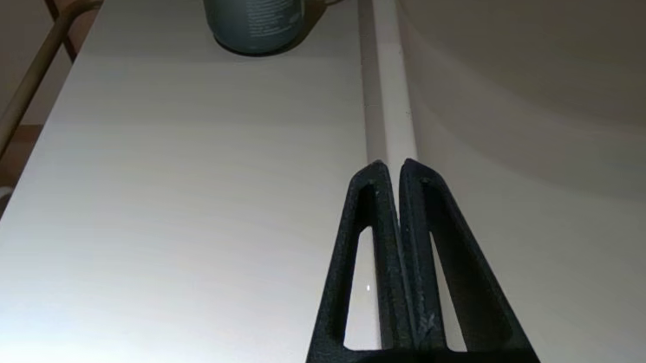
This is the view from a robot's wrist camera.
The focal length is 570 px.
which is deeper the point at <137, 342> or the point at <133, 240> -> the point at <133, 240>
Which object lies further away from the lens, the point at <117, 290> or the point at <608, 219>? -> The point at <608, 219> is the farther one.
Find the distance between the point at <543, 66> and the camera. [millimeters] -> It's 454 mm away.
